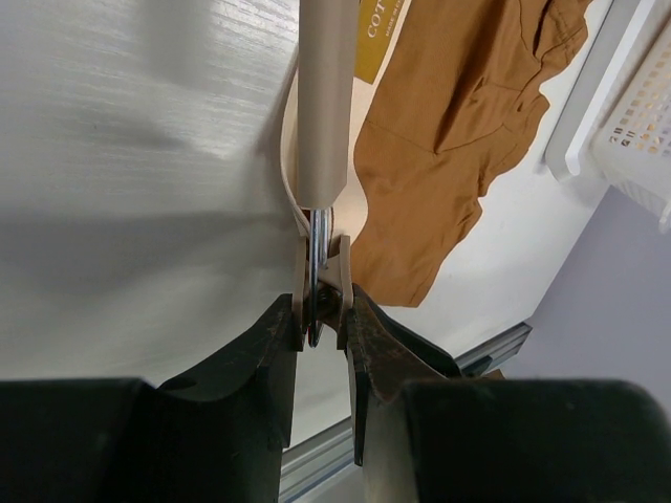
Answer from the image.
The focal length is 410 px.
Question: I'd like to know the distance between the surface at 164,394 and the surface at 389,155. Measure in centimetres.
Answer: 20.9

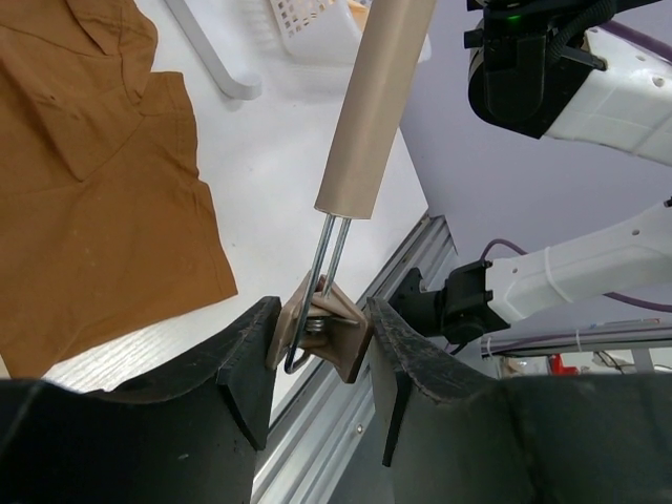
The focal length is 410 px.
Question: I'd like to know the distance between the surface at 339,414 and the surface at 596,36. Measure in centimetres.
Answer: 38.8

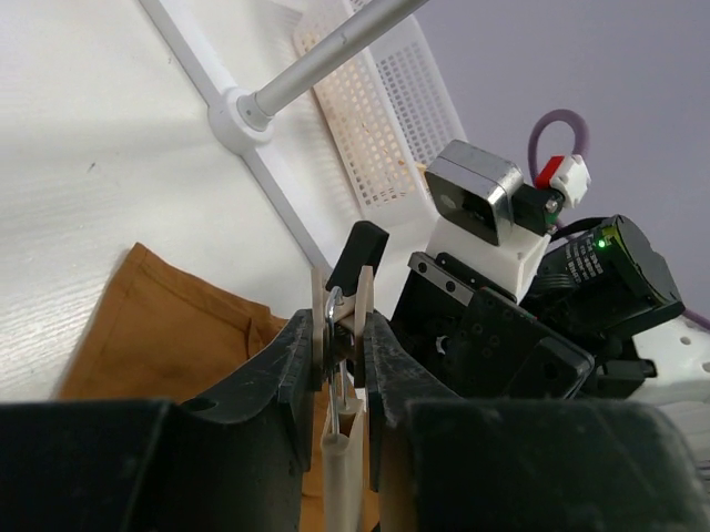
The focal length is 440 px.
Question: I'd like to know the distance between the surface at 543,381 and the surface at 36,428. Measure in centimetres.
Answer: 18.8

